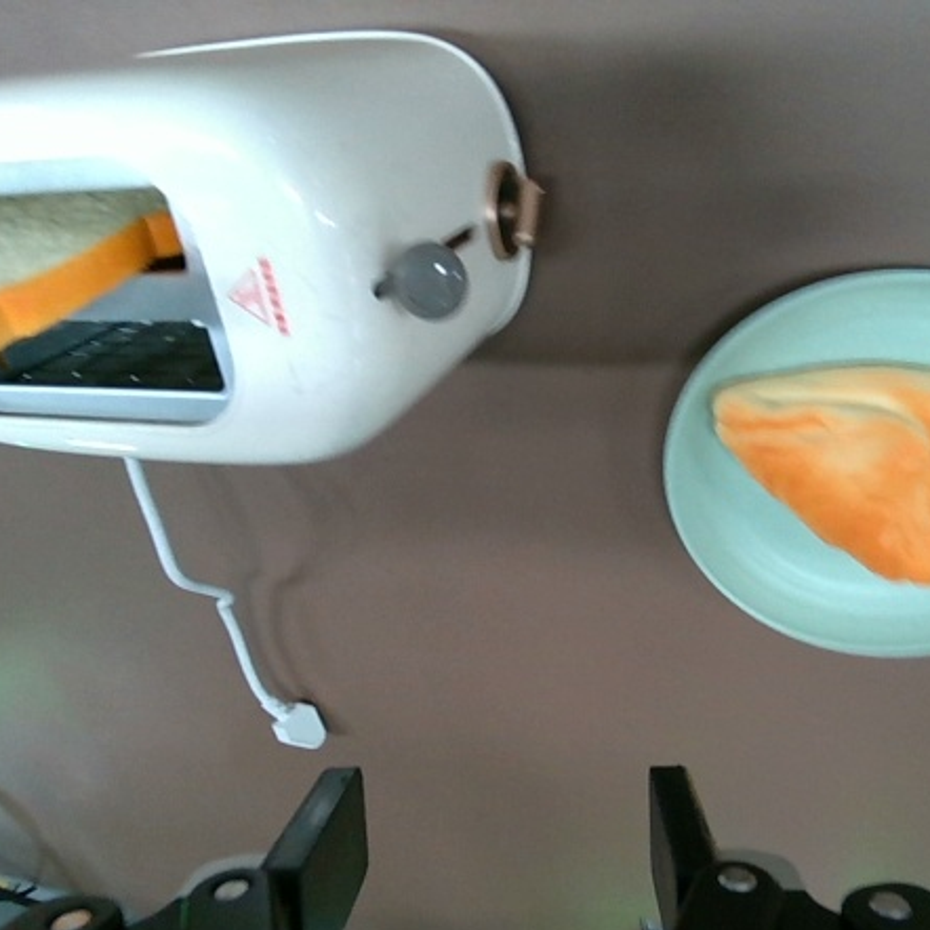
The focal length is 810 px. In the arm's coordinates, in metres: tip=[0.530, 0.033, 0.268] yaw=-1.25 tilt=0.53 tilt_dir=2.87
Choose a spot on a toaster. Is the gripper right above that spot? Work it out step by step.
Toaster: pixel (339, 177)
Going straight down, the gripper lands at: (722, 321)
Offset right in the picture ≈ -0.096 m
Offset up in the picture ≈ 0.085 m
Picture right, in the arm's axes = (cos(yaw), sin(yaw)) = (cos(-1.25), sin(-1.25)) = (0.315, -0.949)
Picture up, in the arm's axes = (-sin(yaw), cos(yaw)) = (0.949, 0.315)
Move = offset right × picture right + offset up × picture up = -0.096 × (0.315, -0.949) + 0.085 × (0.949, 0.315) = (0.050, 0.118) m
New position = tip + move = (0.530, 0.033) + (0.050, 0.118) = (0.580, 0.151) m
Distance to move = √(0.050² + 0.118²) = 0.128 m
Lined up (within 0.02 m)? 0.128 ≥ 0.02, so no
